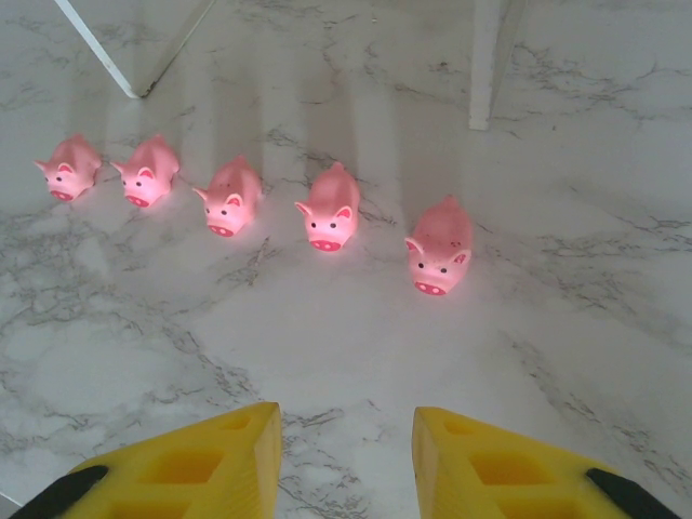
Operator: The pink toy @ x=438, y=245 is the target. Which way does the pink pig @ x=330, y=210 have to move in the image to reach it, right or left?
Robot: right
Operator: If the gripper travels 9.4 cm the way it's pointing, do its fingertips pass the point level with the pink toy?
Robot: no
